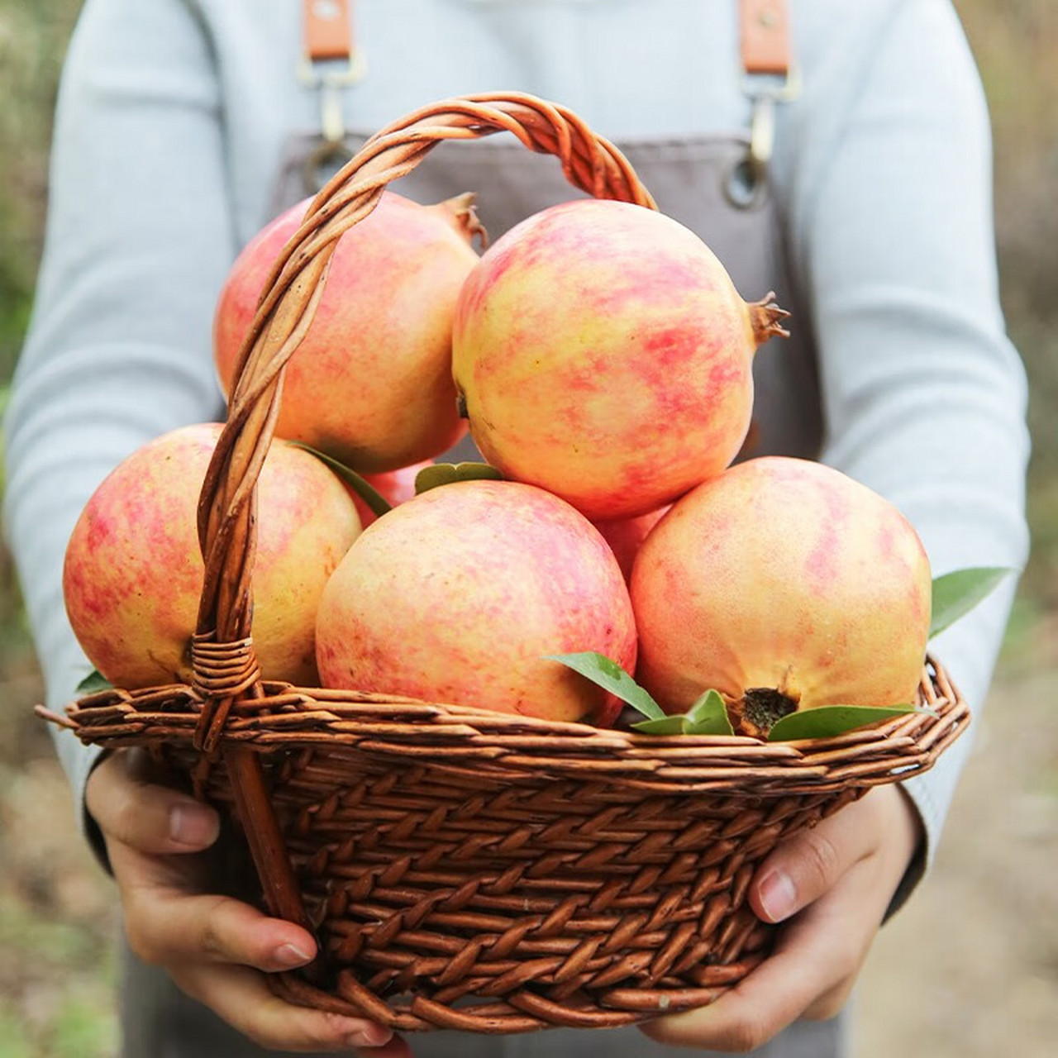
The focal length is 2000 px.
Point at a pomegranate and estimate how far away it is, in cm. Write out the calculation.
Location: (605, 358)
Endpoints: (494, 246), (720, 469)
Span in pixels = sqrt((720 - 494)^2 + (469 - 246)^2) = 317 px
True span ≈ 9.3 cm
Distance = focal length * true span / span in pixels = 2000 * 9.3 / 317 = 58.7 cm
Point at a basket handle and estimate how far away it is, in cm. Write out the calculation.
Location: (261, 410)
Endpoints: (198, 746), (452, 98)
Span in pixels = sqrt((452 - 198)^2 + (746 - 98)^2) = 696 px
True span ≈ 19.1 cm
Distance = focal length * true span / span in pixels = 2000 * 19.1 / 696 = 54.9 cm
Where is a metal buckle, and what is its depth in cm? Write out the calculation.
Location: (760, 135)
Endpoints: (740, 208), (790, 67)
Span in pixels = sqrt((790 - 740)^2 + (208 - 67)^2) = 150 px
True span ≈ 6.4 cm
Distance = focal length * true span / span in pixels = 2000 * 6.4 / 150 = 85.3 cm
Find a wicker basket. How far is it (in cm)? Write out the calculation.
Location: (474, 792)
Endpoints: (271, 278), (607, 1027)
Span in pixels = sqrt((607 - 271)^2 + (1027 - 278)^2) = 821 px
True span ≈ 23.1 cm
Distance = focal length * true span / span in pixels = 2000 * 23.1 / 821 = 56.3 cm
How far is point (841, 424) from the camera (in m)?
0.838
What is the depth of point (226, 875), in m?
0.644
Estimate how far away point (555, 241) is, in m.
0.592
